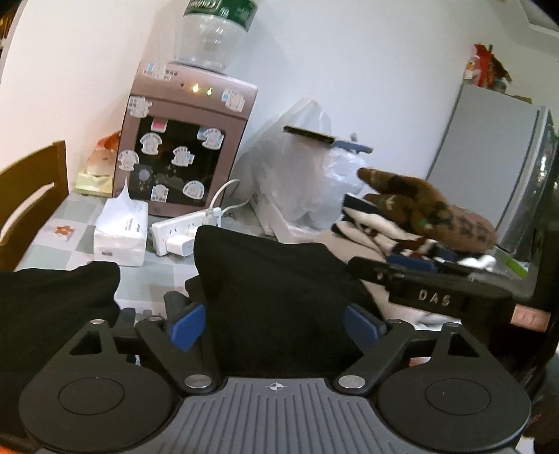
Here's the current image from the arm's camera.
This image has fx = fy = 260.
Operator: Camera distance of pixel <280, 129>?
Robot: Approx. 640mm
Operator: Estimate how far the plastic bag at <300, 182> lies from the tissue box at <120, 227> in the physical scene.
Robot: Approx. 374mm
Operator: Estimate depth: pixel <343, 157>.
Robot: Approx. 485mm
Operator: i need the depth for the tissue box at <120, 227>
Robot: Approx. 368mm
Operator: How long would a straight line from pixel <280, 129> to pixel <343, 157> be?
Robot: Approx. 235mm
Operator: What depth does the camera see the plastic bag at <300, 182> at?
Robot: Approx. 559mm
Operator: Estimate the distance between the camera and pixel <376, 233>.
Robot: Approx. 347mm
Operator: Say how far pixel <389, 244> is from pixel <241, 428>.
Robot: Approx. 319mm
